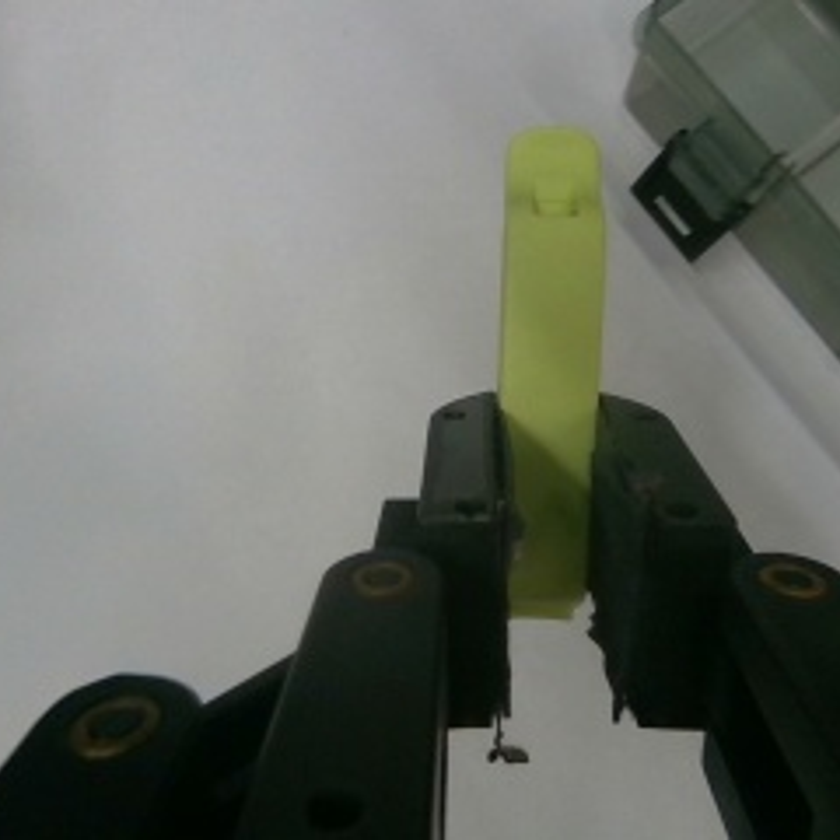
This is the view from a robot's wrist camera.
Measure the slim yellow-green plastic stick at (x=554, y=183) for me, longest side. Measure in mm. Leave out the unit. 56
